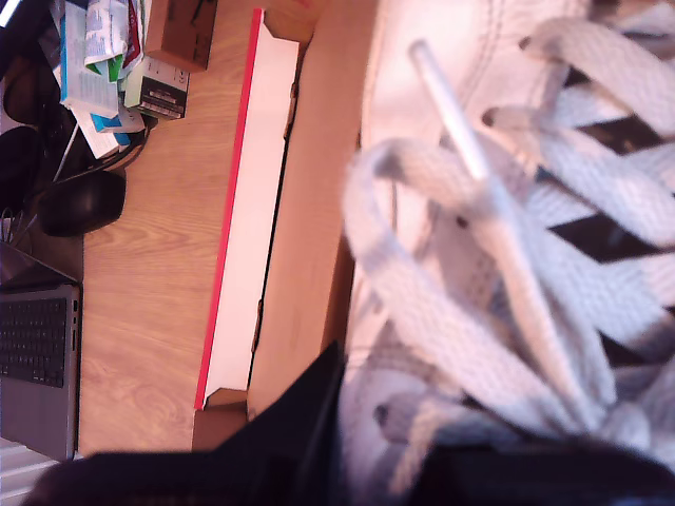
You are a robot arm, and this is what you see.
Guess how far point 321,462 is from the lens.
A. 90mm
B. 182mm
A
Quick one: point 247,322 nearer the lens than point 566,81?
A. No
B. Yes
A
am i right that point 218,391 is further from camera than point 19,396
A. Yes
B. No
B
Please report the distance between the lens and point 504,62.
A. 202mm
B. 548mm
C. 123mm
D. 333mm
C
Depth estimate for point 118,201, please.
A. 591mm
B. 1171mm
A
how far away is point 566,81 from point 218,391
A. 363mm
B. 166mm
A
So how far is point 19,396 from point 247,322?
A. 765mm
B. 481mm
B
